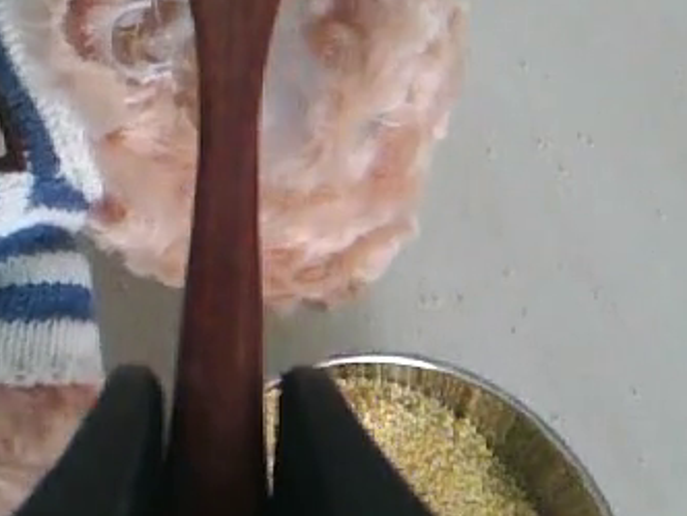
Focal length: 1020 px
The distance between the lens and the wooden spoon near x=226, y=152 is 12 centimetres.
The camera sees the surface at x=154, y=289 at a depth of 32 centimetres.
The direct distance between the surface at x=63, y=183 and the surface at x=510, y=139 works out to 22 centimetres.
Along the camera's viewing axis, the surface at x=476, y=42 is 39 centimetres out.
